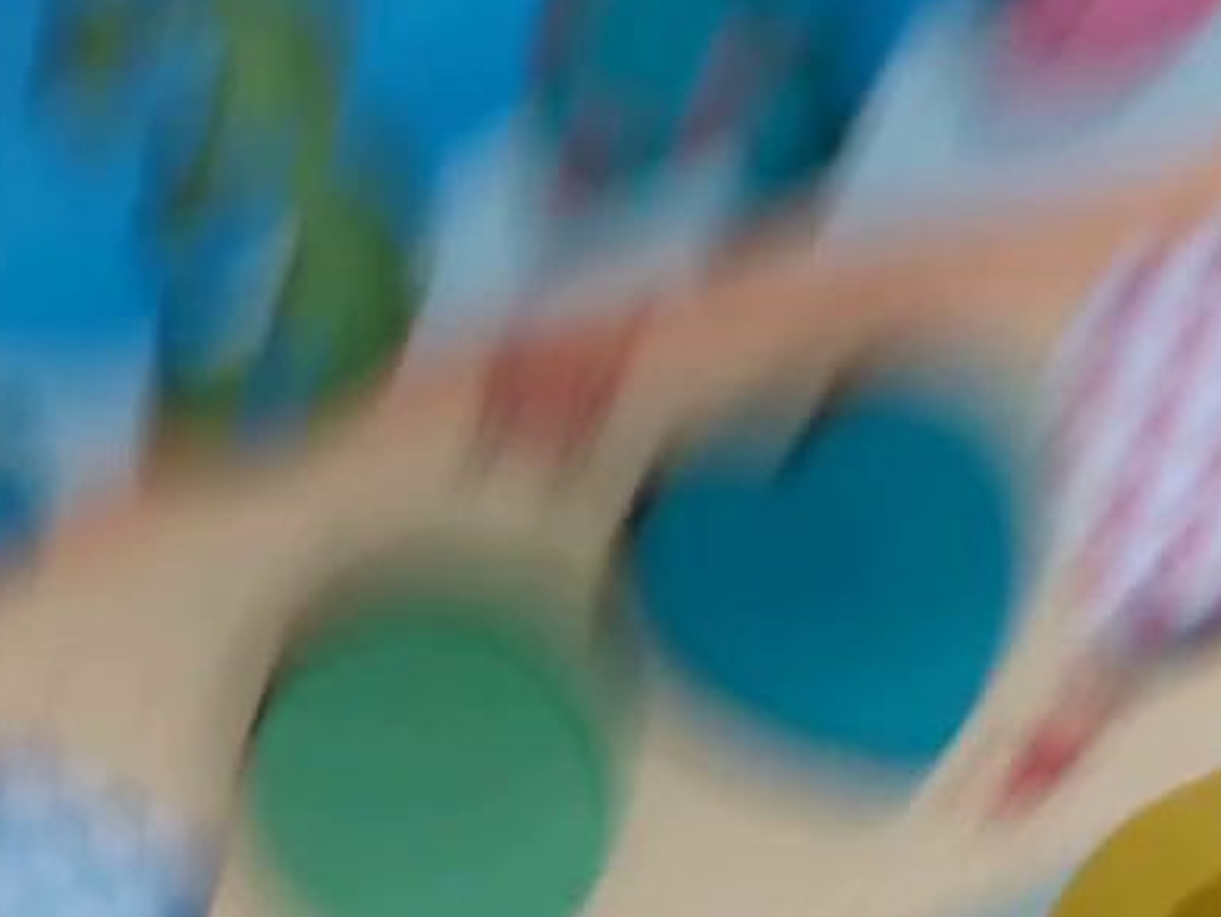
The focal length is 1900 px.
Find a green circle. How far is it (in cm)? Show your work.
Pixel: (428, 783)
Edge pixels: (249, 778), (613, 778)
Span in pixels = 613 − 249 = 364 px
Real span ≈ 3.6 cm
Distance = focal length × real span ÷ span in pixels = 1900 × 3.6 ÷ 364 = 18.8 cm
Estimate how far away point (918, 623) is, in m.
0.196
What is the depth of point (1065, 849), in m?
0.198
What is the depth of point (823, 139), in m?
0.193
